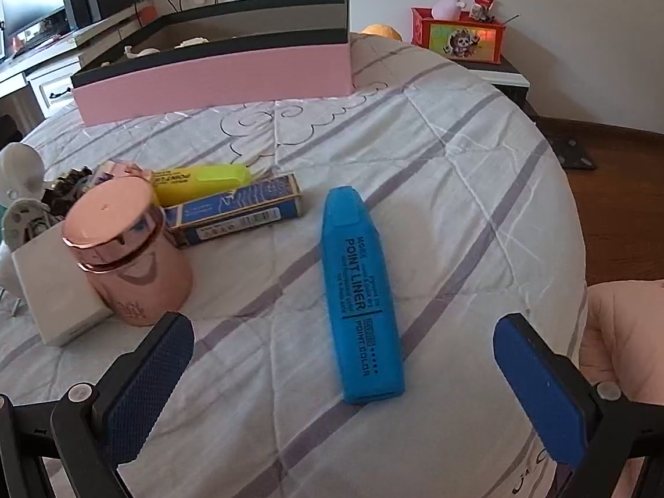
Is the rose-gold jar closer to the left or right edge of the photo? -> left
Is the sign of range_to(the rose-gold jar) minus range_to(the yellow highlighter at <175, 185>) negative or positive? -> negative
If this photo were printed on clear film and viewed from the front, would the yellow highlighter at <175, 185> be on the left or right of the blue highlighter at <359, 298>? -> left
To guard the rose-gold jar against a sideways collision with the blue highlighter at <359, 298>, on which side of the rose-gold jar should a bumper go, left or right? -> right
